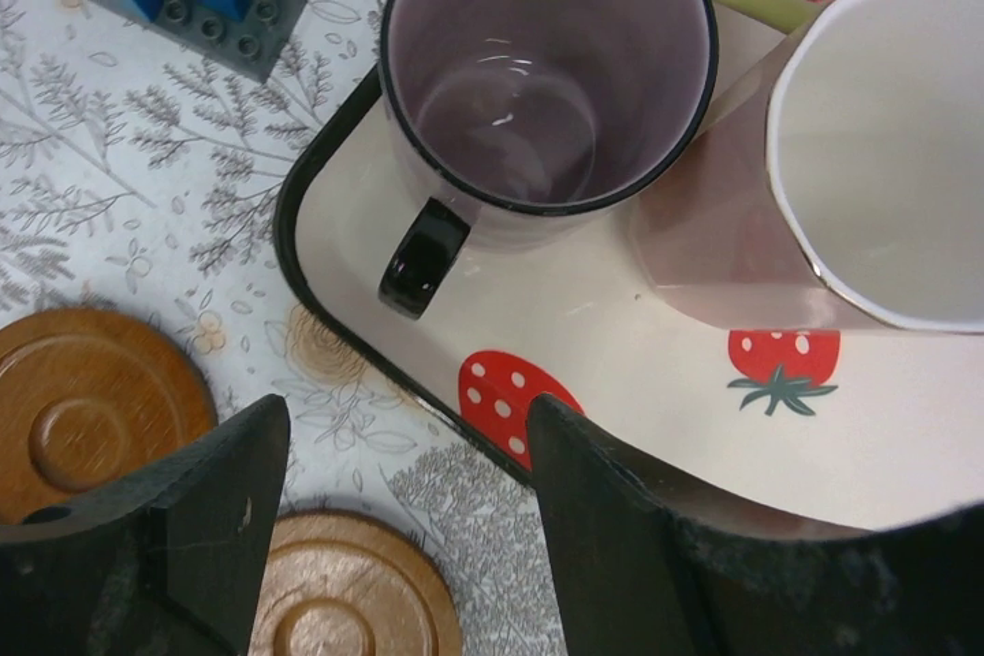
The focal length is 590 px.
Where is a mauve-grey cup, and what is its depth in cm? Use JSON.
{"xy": [547, 92], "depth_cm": 23.5}
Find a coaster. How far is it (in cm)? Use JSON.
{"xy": [77, 399], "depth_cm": 23.6}
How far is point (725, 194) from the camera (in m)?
0.147
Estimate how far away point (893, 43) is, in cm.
14.2
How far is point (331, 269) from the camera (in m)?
0.241
